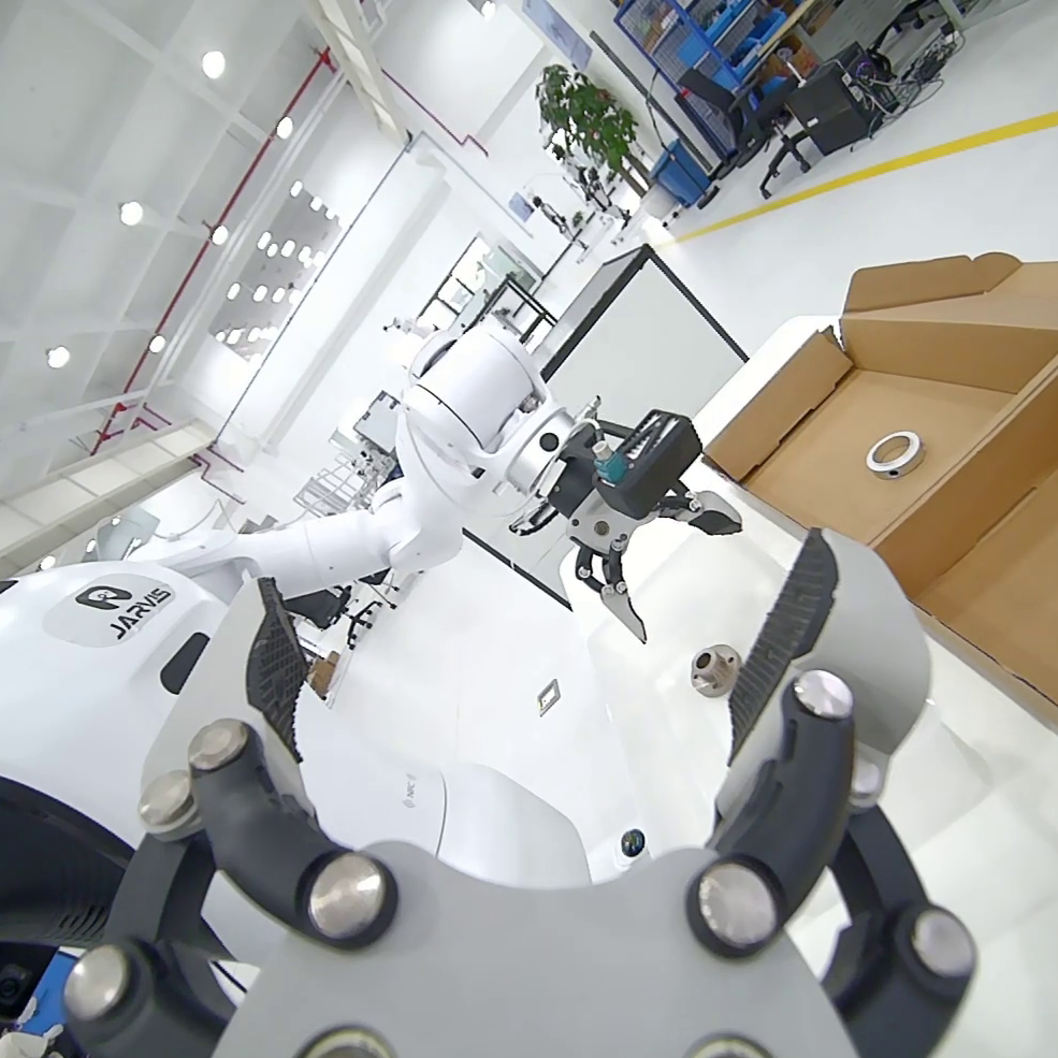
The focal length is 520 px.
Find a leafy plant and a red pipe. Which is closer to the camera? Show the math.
Leafy plant: at (591, 131), depth ≈ 364.3 cm
Red pipe: at (323, 57), depth ≈ 475.9 cm
Depths: 364.3 < 475.9
Answer: leafy plant
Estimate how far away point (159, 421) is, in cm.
576.2
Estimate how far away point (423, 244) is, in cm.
543.0
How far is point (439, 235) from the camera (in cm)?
541.3
